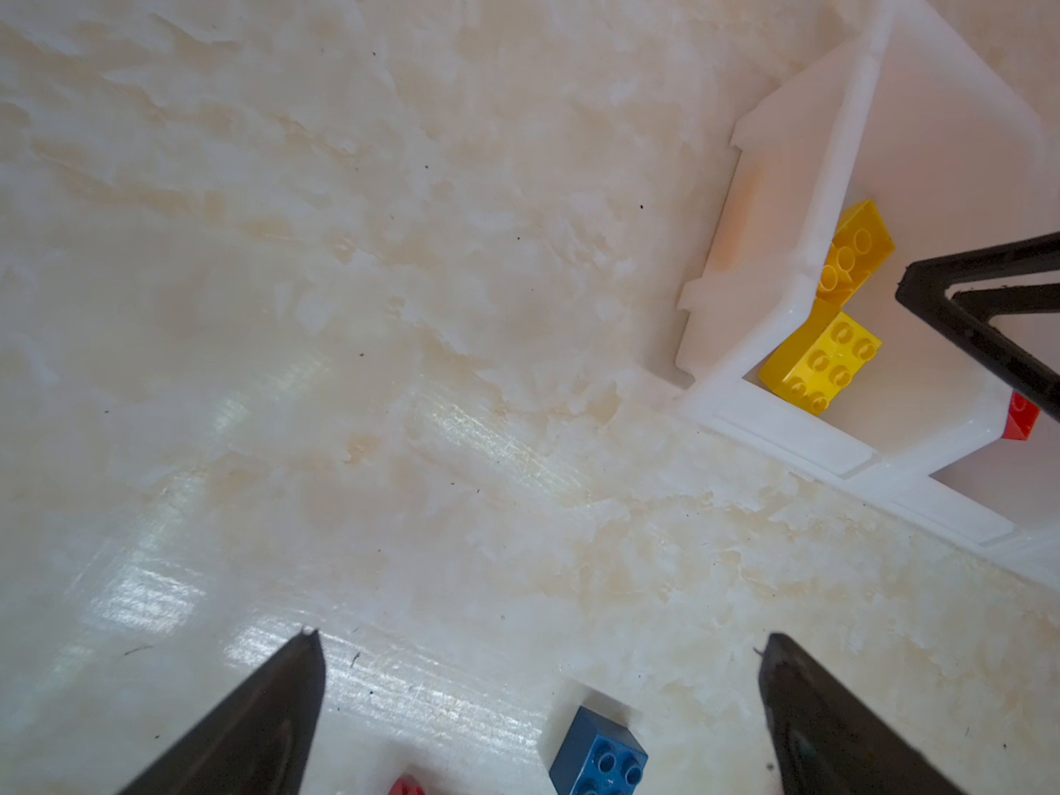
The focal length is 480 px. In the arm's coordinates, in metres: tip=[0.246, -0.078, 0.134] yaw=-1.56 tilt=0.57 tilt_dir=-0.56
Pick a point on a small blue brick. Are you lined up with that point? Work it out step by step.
Small blue brick: pixel (601, 760)
Going straight down, the gripper lands at: (441, 508)
Gap right in the picture ≈ 0.069 m
Gap up in the picture ≈ -0.109 m
Picture right, in the arm's axes = (cos(yaw), sin(yaw)) = (cos(-1.56), sin(-1.56)) = (0.011, -1.000)
Picture up, in the arm's axes = (-sin(yaw), cos(yaw)) = (1.000, 0.011)
Move = gap right × picture right + gap up × picture up = 0.069 × (0.011, -1.000) + (-0.109) × (1.000, 0.011) = (-0.108, -0.070) m
Goal = tip + move = (0.246, -0.078) + (-0.108, -0.070) = (0.138, -0.148) m
Distance to move = √((-0.108)² + (-0.070)²) = 0.129 m
Lined up (within 0.02 m)? 0.129 ≥ 0.02, so no
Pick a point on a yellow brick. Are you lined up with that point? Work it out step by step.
Yellow brick: pixel (817, 361)
Going straight down, the gripper lands at: (441, 508)
Gap right in the picture ≈ 0.182 m
Gap up in the picture ≈ 0.061 m
Picture right, in the arm's axes = (cos(yaw), sin(yaw)) = (cos(-1.56), sin(-1.56)) = (0.011, -1.000)
Picture up, in the arm's axes = (-sin(yaw), cos(yaw)) = (1.000, 0.011)
Move = gap right × picture right + gap up × picture up = 0.182 × (0.011, -1.000) + 0.061 × (1.000, 0.011) = (0.063, -0.181) m
Goal = tip + move = (0.246, -0.078) + (0.063, -0.181) = (0.309, -0.259) m
Distance to move = √(0.063² + (-0.181)²) = 0.192 m
Lined up (within 0.02 m)? 0.192 ≥ 0.02, so no
